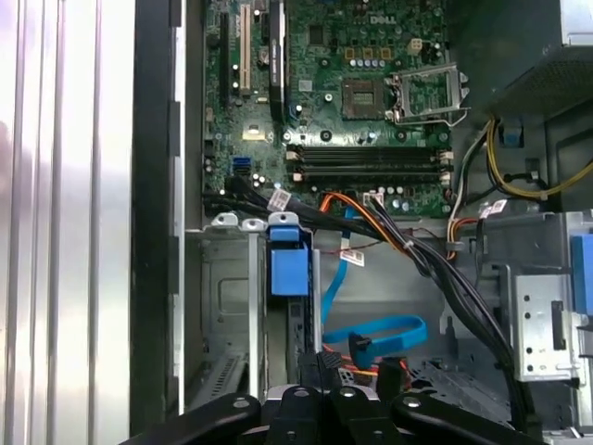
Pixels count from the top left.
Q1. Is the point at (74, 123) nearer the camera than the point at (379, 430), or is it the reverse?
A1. The point at (379, 430) is nearer the lens.

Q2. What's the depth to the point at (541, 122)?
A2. 37.6 cm from the camera.

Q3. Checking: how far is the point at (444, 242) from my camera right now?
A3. It's roughly 36.3 cm from the lens.

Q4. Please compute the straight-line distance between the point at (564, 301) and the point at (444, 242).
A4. It's about 15.3 cm.

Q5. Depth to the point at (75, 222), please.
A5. 36.7 cm or so.

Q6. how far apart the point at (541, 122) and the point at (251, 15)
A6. Estimated: 31.7 cm.

